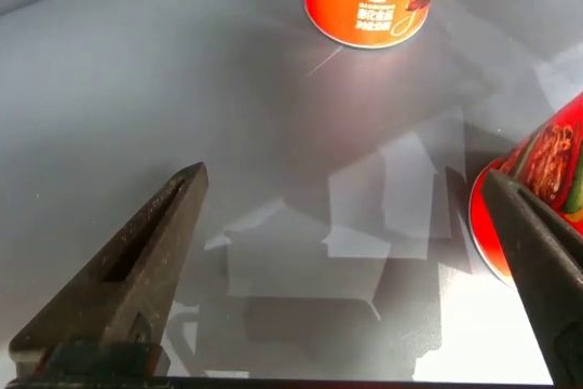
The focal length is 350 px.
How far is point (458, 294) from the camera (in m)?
0.150
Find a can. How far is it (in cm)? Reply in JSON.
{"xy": [363, 23], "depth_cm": 17.1}
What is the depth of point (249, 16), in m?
0.189
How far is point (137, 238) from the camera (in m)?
0.087
